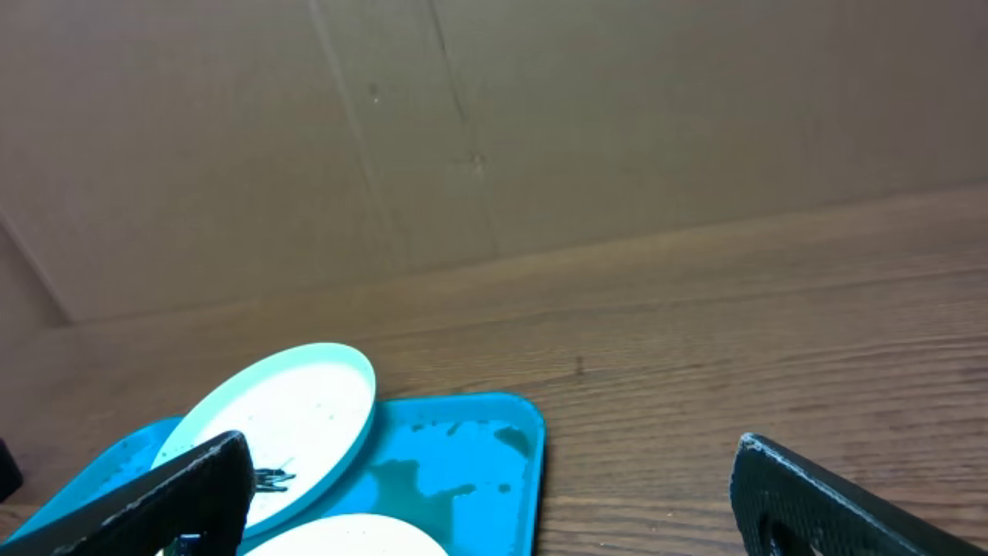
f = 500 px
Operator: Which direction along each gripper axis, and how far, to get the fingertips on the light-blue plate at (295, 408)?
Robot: 17.2 cm left / 21.5 cm down / 27.6 cm forward
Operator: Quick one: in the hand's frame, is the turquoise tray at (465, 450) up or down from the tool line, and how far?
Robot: 19.2 cm down
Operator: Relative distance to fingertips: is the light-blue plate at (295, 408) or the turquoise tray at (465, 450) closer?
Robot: the turquoise tray
